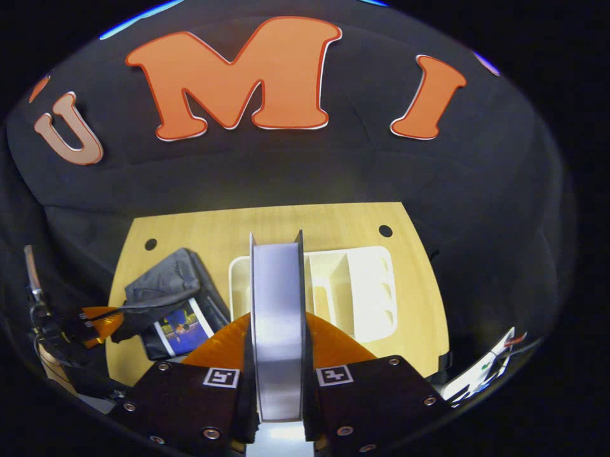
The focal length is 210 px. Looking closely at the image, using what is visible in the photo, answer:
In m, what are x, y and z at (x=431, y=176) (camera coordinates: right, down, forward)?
(0.431, -0.196, 0.568)

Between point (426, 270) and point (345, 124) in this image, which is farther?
point (426, 270)

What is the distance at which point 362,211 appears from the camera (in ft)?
2.377

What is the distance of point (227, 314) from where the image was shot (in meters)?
0.455

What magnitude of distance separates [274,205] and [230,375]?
0.650 m

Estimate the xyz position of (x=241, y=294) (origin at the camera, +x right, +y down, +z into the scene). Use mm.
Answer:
(-139, 170, 426)

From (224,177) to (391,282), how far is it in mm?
505

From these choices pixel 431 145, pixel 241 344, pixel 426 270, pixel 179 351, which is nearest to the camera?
pixel 241 344

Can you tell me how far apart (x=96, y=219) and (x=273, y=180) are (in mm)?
645

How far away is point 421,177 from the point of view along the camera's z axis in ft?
1.889

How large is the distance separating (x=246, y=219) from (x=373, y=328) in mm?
534

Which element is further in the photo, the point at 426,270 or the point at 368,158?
the point at 426,270

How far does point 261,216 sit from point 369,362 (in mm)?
647

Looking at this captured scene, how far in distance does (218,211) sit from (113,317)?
0.539 meters

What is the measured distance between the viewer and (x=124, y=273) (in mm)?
486

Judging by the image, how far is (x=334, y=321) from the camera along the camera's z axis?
0.479 meters

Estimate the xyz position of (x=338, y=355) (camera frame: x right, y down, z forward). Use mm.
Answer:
(20, 70, 83)

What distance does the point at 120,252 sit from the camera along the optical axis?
0.653m

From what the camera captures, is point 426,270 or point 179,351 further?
point 426,270

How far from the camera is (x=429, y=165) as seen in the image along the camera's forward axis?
0.514m

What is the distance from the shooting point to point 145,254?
545 mm

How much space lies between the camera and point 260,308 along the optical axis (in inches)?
4.11

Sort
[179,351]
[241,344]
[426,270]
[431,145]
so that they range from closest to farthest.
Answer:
1. [241,344]
2. [179,351]
3. [431,145]
4. [426,270]
